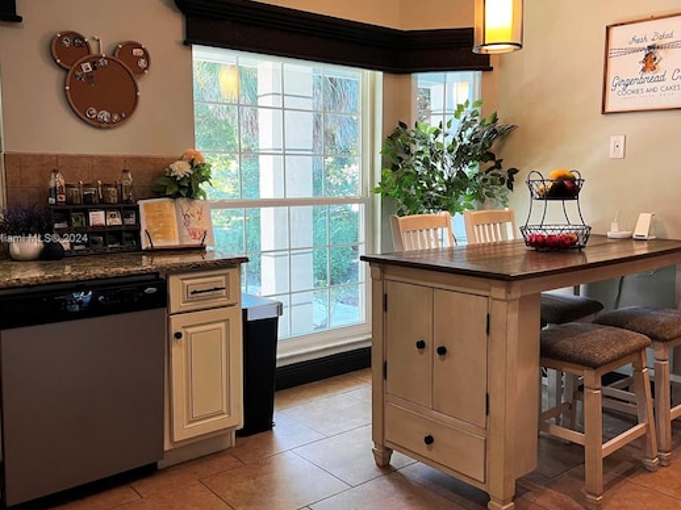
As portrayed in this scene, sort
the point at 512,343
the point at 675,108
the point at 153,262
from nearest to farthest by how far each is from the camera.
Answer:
the point at 512,343, the point at 153,262, the point at 675,108

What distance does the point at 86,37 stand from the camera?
272 centimetres

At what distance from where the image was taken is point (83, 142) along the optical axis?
2757 millimetres

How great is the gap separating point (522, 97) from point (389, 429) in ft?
7.15

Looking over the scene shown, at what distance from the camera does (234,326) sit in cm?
268

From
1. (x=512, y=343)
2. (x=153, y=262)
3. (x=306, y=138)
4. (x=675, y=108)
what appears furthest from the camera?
(x=306, y=138)

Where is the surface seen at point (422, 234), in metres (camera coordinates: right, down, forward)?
(0.40, -0.10, 2.99)

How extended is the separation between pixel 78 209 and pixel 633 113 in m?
2.78

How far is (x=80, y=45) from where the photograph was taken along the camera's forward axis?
270 cm

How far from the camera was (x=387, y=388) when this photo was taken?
252 cm

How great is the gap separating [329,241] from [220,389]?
140 centimetres

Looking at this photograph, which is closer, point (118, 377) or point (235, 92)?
point (118, 377)

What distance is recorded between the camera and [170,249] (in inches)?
111

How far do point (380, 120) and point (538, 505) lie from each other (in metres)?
2.43

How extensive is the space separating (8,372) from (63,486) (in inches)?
19.3

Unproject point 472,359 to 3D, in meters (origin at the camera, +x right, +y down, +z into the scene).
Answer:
(0.47, 0.37, 2.18)

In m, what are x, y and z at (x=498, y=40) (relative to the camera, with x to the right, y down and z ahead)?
(0.64, -0.87, 2.43)

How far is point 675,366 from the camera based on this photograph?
3135 millimetres

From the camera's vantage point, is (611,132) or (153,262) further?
(611,132)

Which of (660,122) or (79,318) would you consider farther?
(660,122)

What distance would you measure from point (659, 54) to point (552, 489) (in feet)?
7.09

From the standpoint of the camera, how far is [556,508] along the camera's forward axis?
2273 mm

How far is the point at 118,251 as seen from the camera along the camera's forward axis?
276 cm
